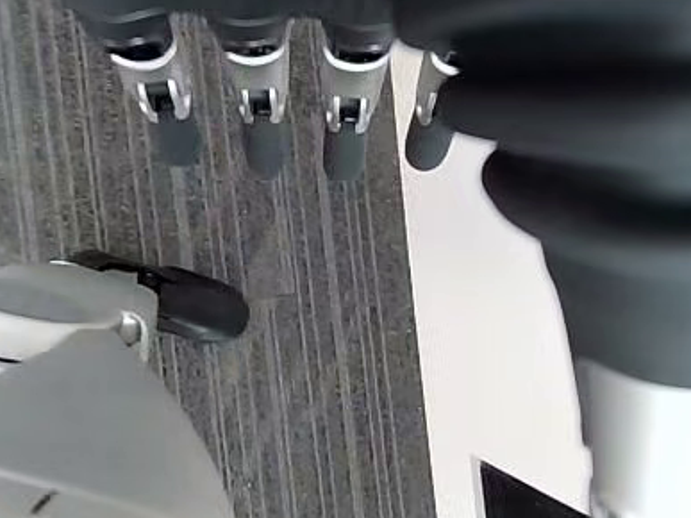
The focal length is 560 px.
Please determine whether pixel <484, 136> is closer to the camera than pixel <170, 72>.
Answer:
Yes
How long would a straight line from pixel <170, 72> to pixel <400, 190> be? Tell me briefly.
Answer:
Estimated: 531 millimetres.
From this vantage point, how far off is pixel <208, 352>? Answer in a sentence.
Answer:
It's about 584 millimetres away.
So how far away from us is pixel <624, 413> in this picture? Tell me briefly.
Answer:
Estimated at 76 millimetres.
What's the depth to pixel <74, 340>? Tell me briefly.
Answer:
Somewhere near 230 millimetres.
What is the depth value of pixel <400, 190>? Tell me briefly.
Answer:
658 millimetres or so.
